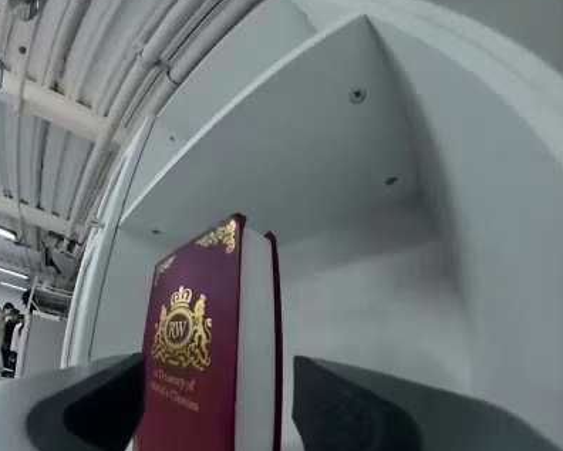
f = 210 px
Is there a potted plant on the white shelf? No, there isn't.
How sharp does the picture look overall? Somewhat soft and slightly blurry.
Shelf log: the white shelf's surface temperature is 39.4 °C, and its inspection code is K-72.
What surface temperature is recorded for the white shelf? The white shelf's recorded surface temperature is 39.4 °C.
What distance is the book at column 198, row 387 from the camera at in inches? Round it. 4in
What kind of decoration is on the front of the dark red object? It has a gold crest with a crown on top and ornate gold flourishes in the corners.
